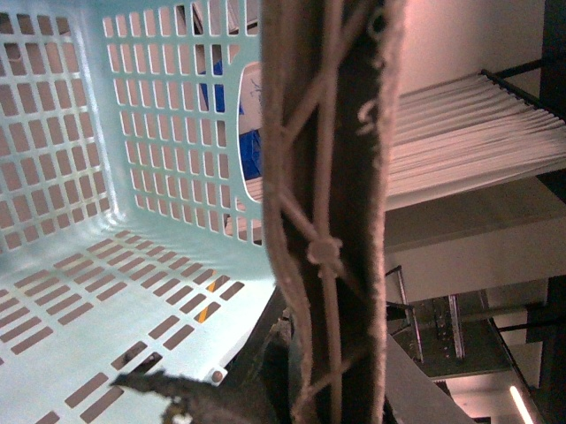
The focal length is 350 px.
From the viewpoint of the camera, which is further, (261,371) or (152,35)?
(152,35)

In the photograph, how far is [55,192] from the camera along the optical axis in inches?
12.12

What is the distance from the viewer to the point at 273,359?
0.075 m

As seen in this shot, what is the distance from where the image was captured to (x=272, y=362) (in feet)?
0.246

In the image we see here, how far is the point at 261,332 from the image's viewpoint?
8.0cm

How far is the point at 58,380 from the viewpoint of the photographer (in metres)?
0.219

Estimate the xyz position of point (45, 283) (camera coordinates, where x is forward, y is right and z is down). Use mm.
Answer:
(289, -196, 56)

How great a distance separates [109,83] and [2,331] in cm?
21.4

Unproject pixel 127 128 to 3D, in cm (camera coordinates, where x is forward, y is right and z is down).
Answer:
(33.1, -14.6, -8.3)

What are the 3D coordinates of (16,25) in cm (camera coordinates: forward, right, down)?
(25.0, -19.0, -13.6)

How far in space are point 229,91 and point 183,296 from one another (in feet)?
0.537

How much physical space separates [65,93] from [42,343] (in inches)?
7.81

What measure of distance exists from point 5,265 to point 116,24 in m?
0.219

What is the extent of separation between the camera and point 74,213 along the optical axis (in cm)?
33.0

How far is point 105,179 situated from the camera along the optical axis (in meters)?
0.341

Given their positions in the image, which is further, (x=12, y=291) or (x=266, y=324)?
(x=12, y=291)

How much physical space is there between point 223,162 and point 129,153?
0.106m

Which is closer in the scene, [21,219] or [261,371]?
[261,371]

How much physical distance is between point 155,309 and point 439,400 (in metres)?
0.243

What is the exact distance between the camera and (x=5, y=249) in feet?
0.937

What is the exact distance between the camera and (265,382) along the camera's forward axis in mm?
70
